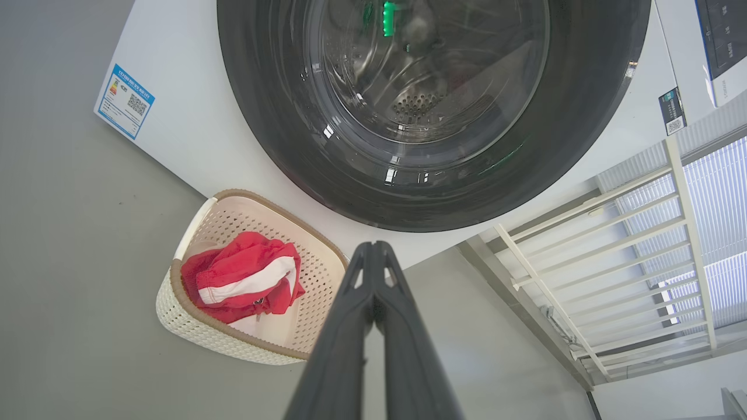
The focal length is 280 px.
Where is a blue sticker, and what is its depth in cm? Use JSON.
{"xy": [125, 104], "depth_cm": 43.2}
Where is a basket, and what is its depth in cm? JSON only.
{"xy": [302, 322], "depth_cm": 58.4}
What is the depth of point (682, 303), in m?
1.722
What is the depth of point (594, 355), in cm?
198.4
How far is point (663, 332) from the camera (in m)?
1.851
